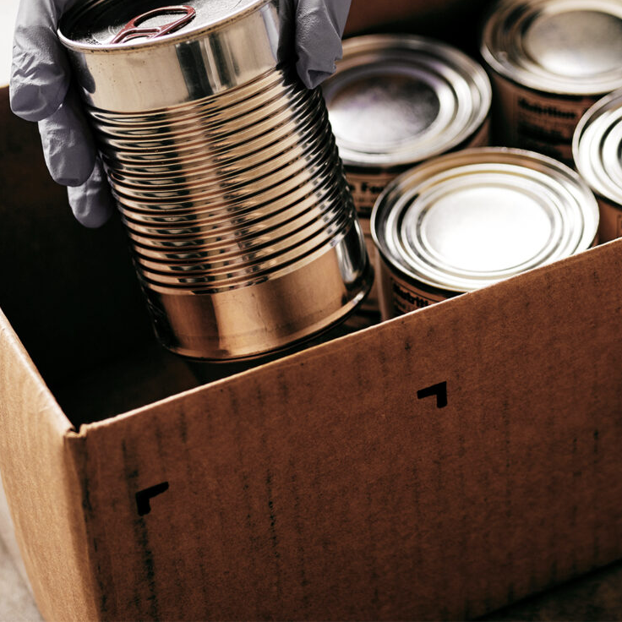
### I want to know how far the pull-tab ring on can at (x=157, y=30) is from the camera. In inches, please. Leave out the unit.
21.3

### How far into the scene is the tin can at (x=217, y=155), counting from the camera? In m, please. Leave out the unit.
0.542

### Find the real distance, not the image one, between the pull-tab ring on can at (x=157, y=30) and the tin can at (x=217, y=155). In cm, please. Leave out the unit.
4.1

